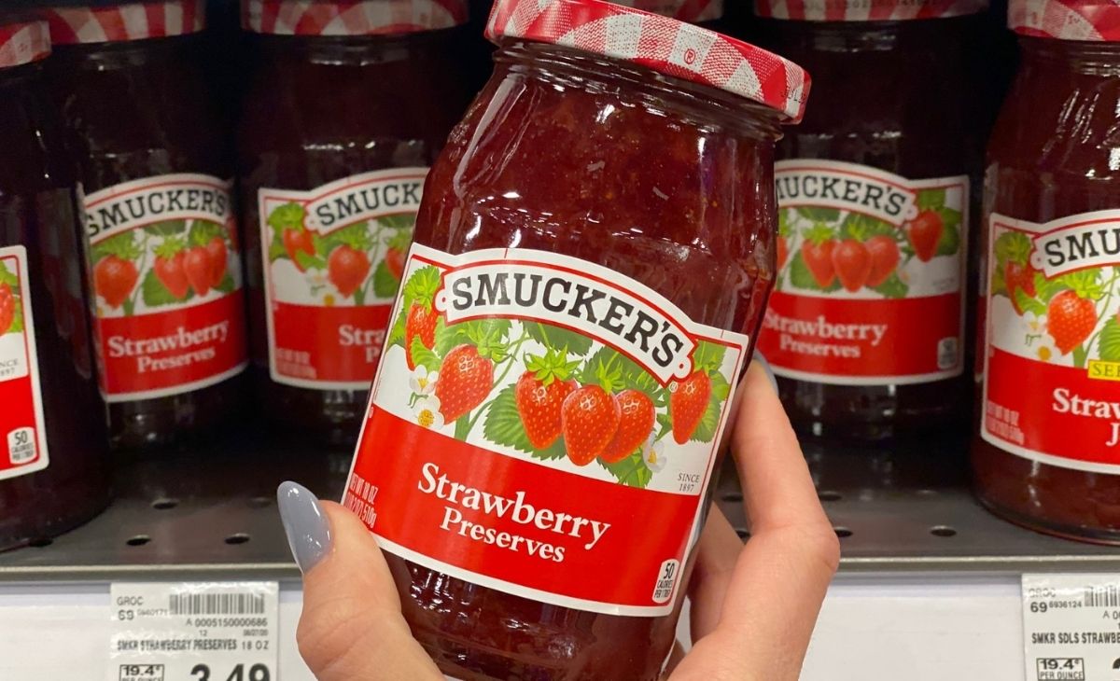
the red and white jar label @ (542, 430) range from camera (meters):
0.43
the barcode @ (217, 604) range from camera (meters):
0.51
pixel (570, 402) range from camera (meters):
0.43
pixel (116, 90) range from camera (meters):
0.59
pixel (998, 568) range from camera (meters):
0.51
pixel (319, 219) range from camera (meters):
0.59
